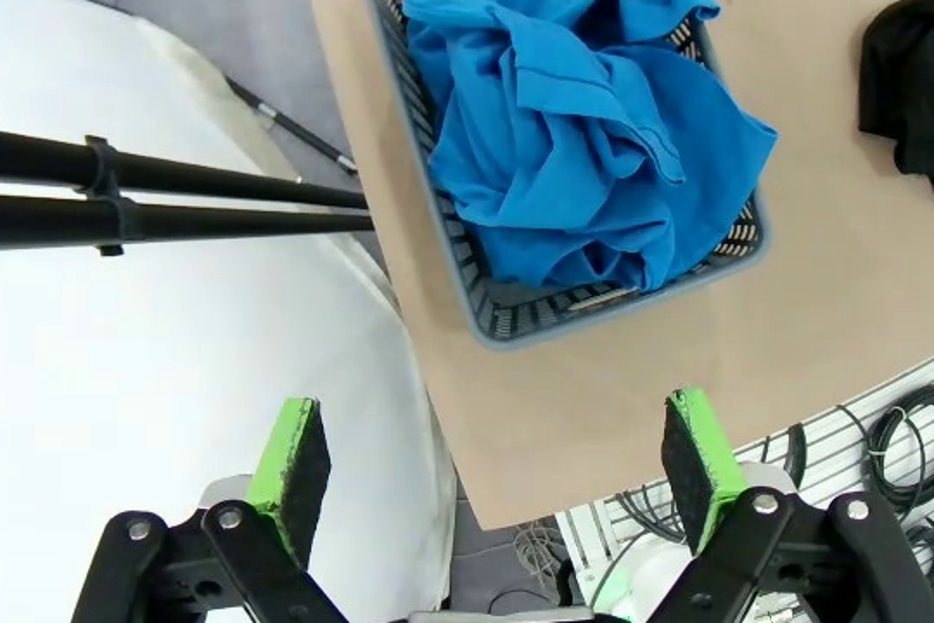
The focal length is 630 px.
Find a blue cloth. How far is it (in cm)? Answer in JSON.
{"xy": [595, 154], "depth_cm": 38.0}
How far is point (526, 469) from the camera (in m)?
0.55
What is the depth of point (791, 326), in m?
0.56
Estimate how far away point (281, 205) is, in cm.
63.4
